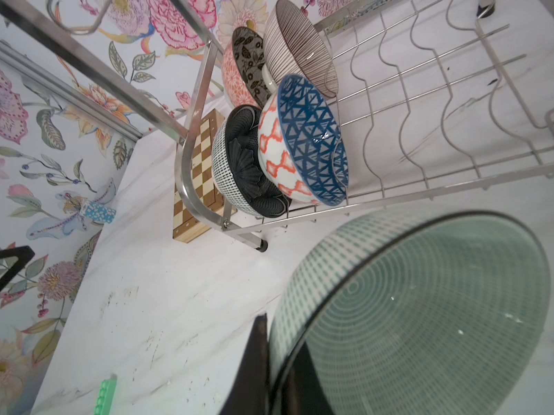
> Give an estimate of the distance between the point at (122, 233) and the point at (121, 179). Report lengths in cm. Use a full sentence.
The vector from the point at (122, 233) to the point at (121, 179) has a length of 28.1 centimetres.
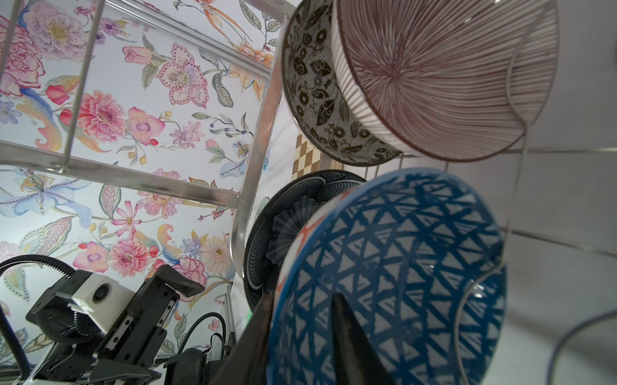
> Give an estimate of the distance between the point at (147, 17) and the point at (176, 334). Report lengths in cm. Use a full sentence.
The vector from the point at (147, 17) to the point at (176, 334) has a length of 97.7 centimetres.
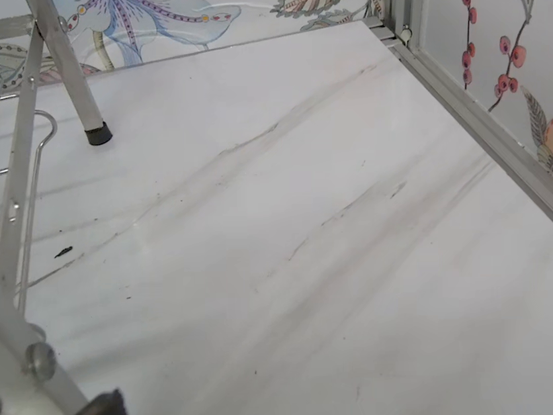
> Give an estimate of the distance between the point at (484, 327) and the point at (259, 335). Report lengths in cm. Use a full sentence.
The vector from the point at (484, 327) to the point at (259, 335) has a length of 10.6 centimetres.
